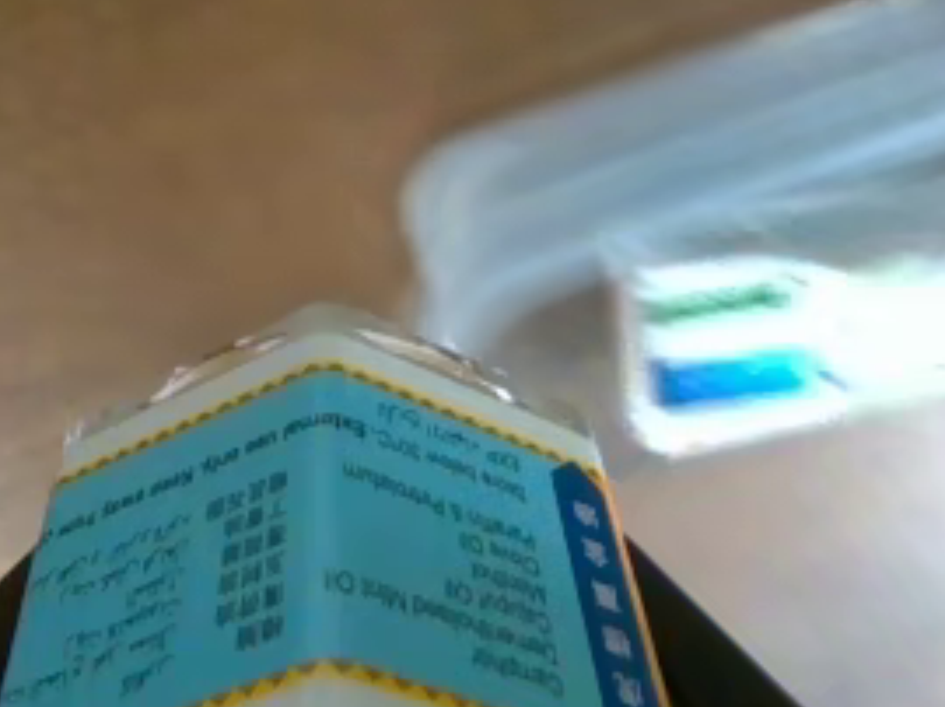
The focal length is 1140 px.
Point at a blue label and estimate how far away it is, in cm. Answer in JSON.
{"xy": [337, 526], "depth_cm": 6.7}
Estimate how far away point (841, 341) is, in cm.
26.4
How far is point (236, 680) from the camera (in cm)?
6.2
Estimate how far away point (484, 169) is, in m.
0.286
